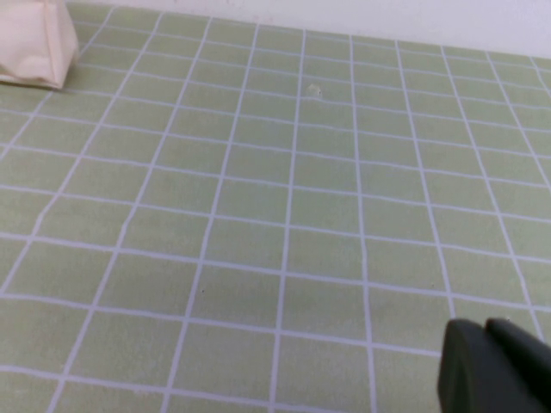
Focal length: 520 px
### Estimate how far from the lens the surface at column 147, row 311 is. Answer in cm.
about 25.8 cm

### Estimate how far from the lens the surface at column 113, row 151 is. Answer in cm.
about 34.3 cm

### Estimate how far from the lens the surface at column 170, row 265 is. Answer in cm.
about 28.1 cm

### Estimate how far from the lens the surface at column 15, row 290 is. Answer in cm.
about 25.8 cm

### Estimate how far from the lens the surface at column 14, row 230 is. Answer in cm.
about 28.5 cm

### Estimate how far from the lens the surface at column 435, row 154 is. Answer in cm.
about 38.6 cm

